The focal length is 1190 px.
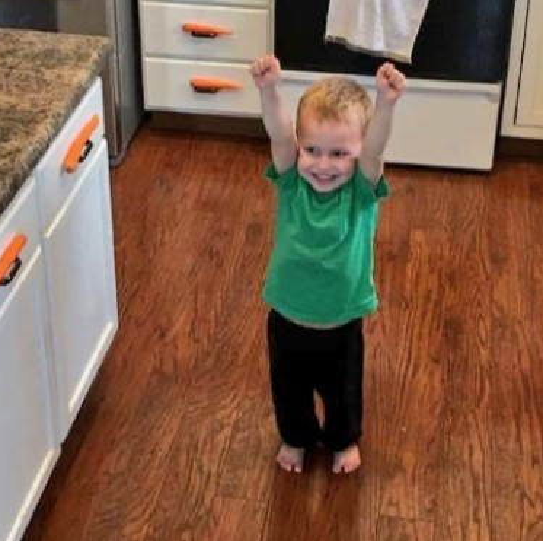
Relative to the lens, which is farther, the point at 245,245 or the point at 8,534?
the point at 245,245

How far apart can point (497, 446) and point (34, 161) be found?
4.11 ft

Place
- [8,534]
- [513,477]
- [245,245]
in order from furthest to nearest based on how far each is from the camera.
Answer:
[245,245], [513,477], [8,534]

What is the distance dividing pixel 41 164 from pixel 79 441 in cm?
80

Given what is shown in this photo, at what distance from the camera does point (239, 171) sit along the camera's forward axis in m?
3.78

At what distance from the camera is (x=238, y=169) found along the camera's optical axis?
3.79 metres

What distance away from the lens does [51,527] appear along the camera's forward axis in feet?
8.04

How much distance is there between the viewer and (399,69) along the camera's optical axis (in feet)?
11.7

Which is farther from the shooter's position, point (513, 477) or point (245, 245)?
point (245, 245)

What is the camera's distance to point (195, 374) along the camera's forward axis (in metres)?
2.89

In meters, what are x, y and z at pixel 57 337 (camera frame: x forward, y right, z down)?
(2.33, -0.42, 0.13)

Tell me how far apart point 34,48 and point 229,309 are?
3.22ft

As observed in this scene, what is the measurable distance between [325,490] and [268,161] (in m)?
1.50

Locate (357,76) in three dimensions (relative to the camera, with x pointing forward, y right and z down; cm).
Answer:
(360, 26, -59)

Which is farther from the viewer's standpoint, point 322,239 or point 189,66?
point 189,66

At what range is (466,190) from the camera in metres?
3.70

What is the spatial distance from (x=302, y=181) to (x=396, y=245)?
1290 mm

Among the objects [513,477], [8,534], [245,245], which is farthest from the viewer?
[245,245]

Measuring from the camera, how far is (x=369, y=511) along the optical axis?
250 centimetres

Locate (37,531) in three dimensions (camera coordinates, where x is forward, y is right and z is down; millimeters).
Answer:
(2435, -478, 532)

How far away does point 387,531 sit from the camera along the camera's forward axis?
8.04ft

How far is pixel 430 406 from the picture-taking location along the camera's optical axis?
2.79 m

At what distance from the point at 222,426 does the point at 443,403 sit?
53 centimetres
